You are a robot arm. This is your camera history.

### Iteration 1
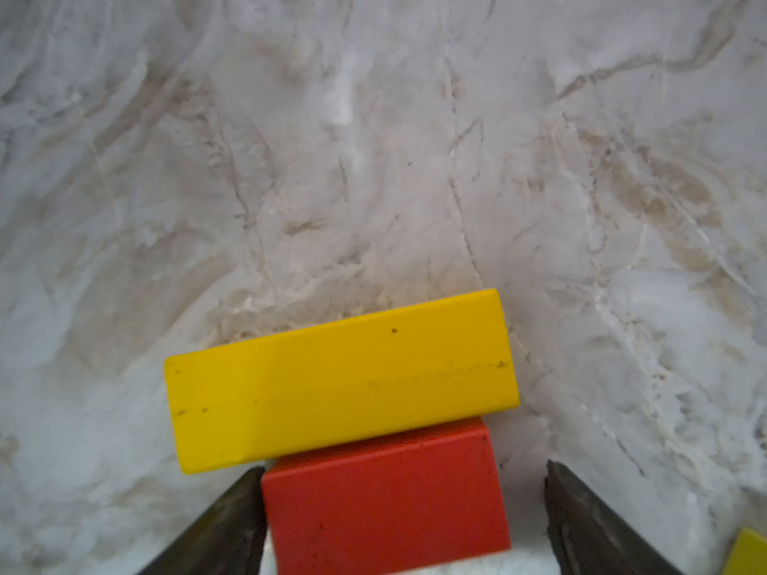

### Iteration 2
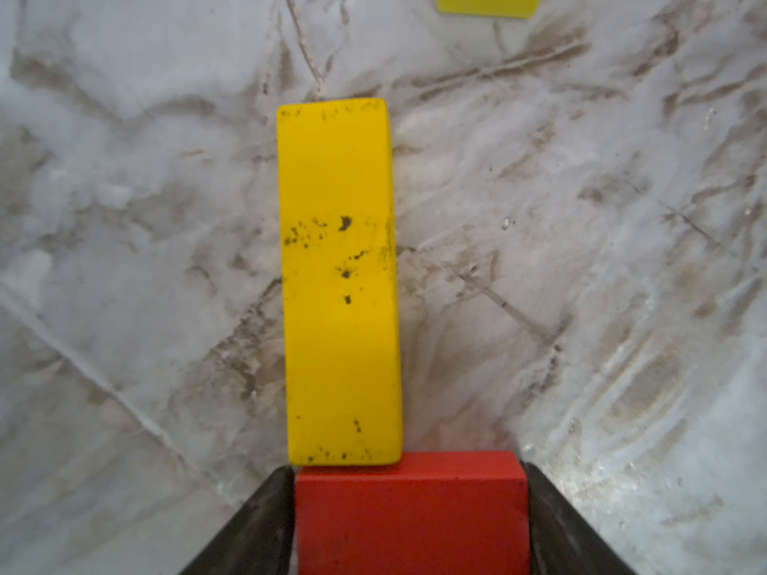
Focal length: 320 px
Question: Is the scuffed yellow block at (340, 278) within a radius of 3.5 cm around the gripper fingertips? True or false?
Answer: False

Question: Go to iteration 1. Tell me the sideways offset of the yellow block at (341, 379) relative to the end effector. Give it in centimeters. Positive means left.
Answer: 1.7

